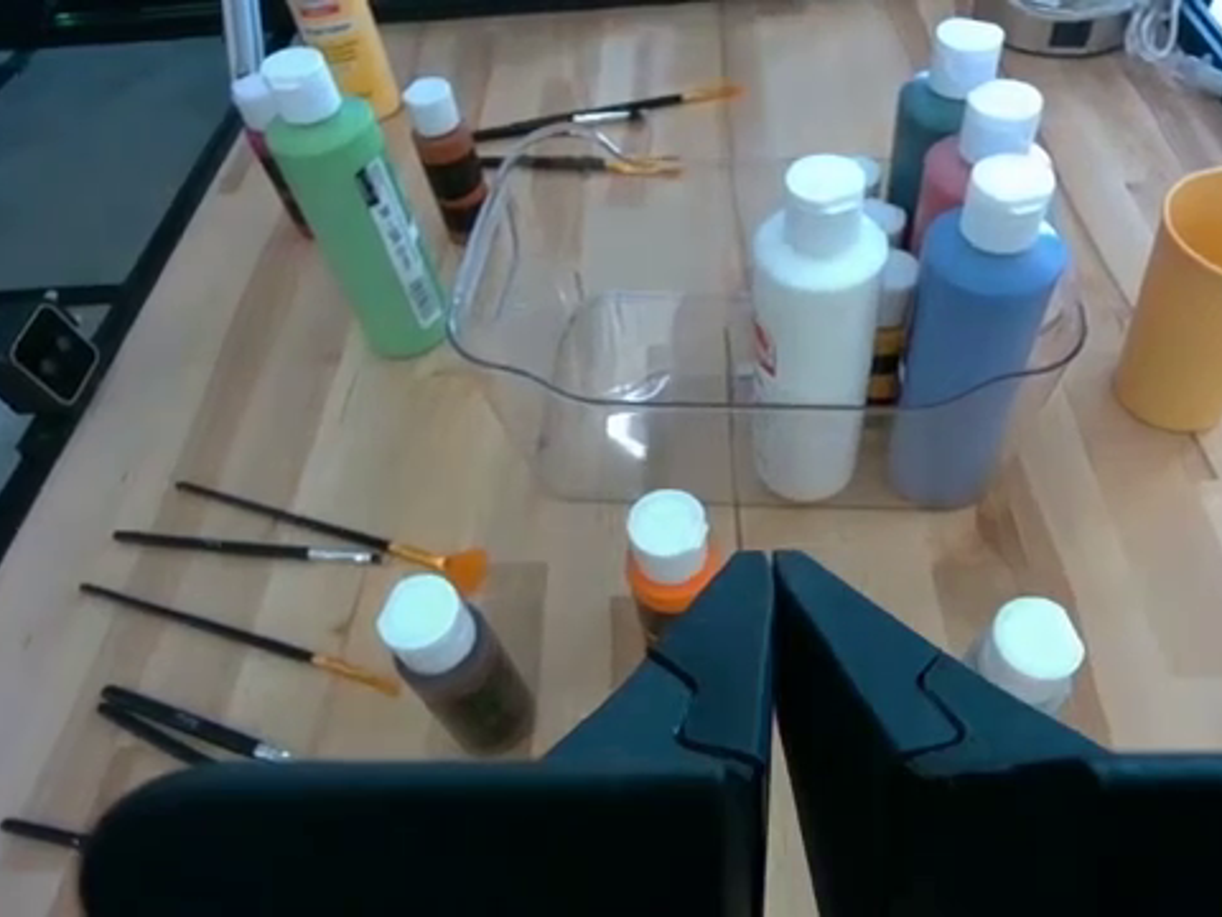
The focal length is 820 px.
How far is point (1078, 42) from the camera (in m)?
0.608
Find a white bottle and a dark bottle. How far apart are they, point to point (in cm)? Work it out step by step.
White bottle: pixel (821, 245), depth ≈ 28.1 cm
Dark bottle: pixel (451, 661), depth ≈ 26.7 cm
Gap across the image ≈ 18.5 cm
Depth gap = 28.1 − 26.7 = 1.4 cm
Straight-line distance = √(gap across the image² + depth gap²) = √(18.5² + 1.4²) = 18.6 cm
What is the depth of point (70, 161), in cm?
208.2
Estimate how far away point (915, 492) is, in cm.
38.2
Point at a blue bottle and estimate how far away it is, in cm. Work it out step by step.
Pixel: (996, 253)
Opposite edges: (914, 308), (1032, 349)
Span in the image = √((1032 − 914)² + (349 − 308)²) = 125 px
True span ≈ 4.5 cm
Distance = focal length × true span ÷ span in the image = 820 × 4.5 ÷ 125 = 29.5 cm
